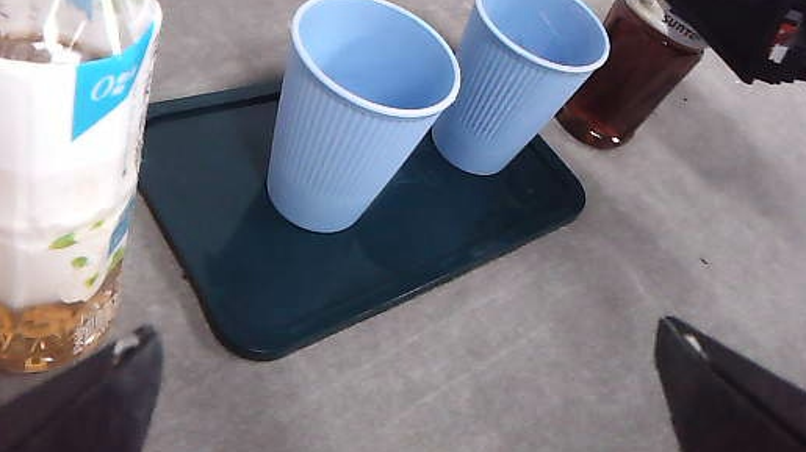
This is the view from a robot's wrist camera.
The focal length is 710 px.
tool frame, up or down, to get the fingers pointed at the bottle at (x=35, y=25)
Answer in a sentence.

The gripper should go up.

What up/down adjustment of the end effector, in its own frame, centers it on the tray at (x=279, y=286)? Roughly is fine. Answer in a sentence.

You'd move 11 centimetres down.

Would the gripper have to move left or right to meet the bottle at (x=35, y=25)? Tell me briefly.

Confirmed: left.

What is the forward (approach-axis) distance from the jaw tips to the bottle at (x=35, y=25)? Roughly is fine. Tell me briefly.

7 centimetres ahead.

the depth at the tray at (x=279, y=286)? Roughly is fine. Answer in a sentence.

The tray sits about 35 centimetres away.

